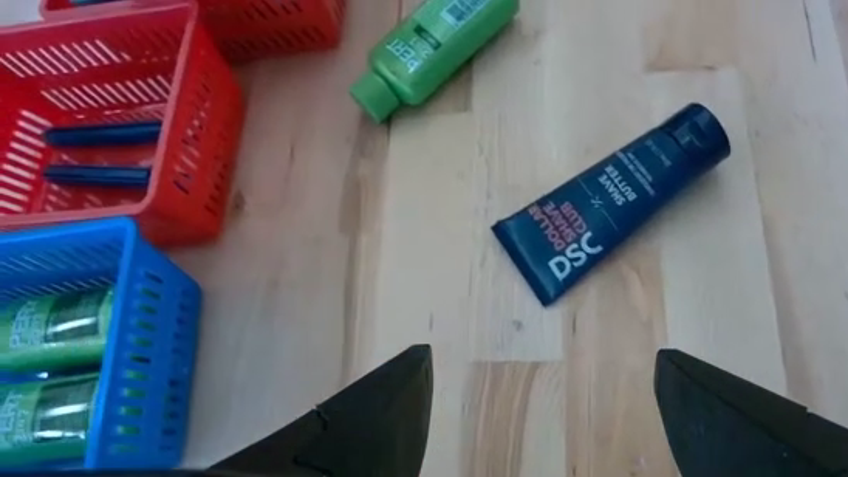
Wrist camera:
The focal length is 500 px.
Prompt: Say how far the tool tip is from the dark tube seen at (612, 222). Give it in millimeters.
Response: ~120 millimeters.

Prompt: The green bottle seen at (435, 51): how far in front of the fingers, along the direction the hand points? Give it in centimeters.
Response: ~17.1 centimeters.

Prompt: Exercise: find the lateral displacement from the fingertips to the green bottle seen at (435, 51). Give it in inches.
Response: 1.7 inches left.

